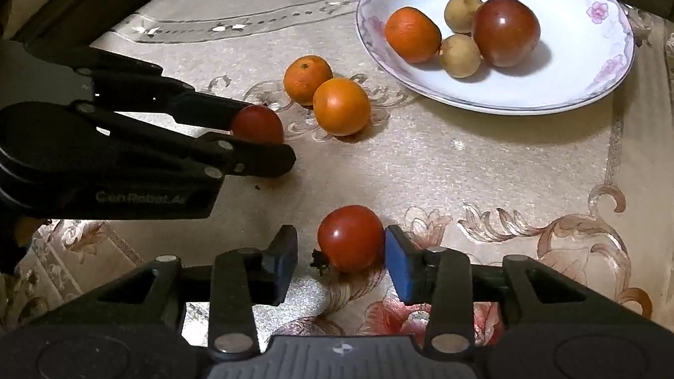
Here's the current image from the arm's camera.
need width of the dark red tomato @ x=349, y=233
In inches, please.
Approx. 1.0in.
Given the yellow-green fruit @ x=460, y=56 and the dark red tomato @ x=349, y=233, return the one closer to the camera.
The dark red tomato.
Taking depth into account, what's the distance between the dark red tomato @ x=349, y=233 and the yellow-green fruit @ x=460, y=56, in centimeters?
Approx. 12.1cm.
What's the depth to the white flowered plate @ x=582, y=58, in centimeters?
Approx. 19.8cm.
